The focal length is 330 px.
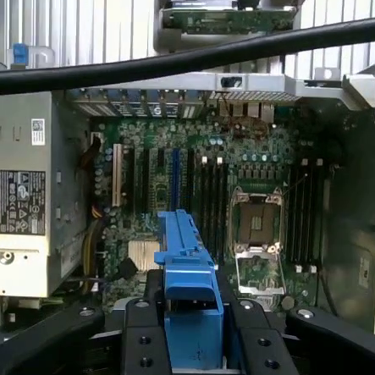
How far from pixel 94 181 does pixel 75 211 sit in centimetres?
6.9

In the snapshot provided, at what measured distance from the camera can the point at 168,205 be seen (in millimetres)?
476

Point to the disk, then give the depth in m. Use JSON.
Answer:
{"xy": [185, 286], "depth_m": 0.113}

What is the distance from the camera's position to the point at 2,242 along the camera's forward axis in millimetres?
319

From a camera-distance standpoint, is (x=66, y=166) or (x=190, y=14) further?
(x=190, y=14)

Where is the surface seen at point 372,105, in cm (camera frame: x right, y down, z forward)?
(17.6, -7.9, 33.1)

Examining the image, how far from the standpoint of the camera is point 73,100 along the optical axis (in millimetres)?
353

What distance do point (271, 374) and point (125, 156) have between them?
41.3 cm

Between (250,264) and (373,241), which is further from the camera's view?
(250,264)

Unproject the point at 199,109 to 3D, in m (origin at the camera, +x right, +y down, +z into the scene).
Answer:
(0.013, -0.091, 0.394)

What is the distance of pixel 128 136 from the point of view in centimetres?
46.6

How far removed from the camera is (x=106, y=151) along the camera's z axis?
459 millimetres

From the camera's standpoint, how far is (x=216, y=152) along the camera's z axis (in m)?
0.473

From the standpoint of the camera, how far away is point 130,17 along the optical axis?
47.3 cm

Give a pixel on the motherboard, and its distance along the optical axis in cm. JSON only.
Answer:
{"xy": [229, 176], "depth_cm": 47.7}

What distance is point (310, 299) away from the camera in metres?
0.493

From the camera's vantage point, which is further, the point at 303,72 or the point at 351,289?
the point at 303,72

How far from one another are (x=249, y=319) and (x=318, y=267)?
1.376 feet

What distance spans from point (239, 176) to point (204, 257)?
34.2 centimetres
